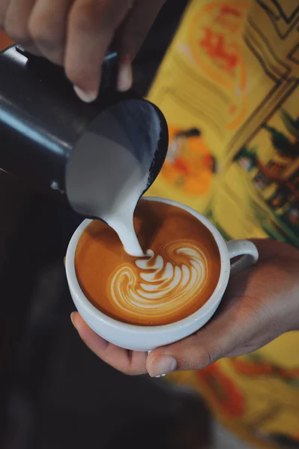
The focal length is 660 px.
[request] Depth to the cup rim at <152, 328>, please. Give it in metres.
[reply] Approximately 0.413 m.
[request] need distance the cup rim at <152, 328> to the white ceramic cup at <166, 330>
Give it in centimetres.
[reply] Approximately 0.9 cm.
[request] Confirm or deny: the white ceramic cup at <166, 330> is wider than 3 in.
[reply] Yes.
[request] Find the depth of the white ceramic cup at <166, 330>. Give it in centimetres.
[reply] Approximately 41.0 cm.
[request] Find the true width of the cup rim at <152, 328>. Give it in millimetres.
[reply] Approximately 104 mm.
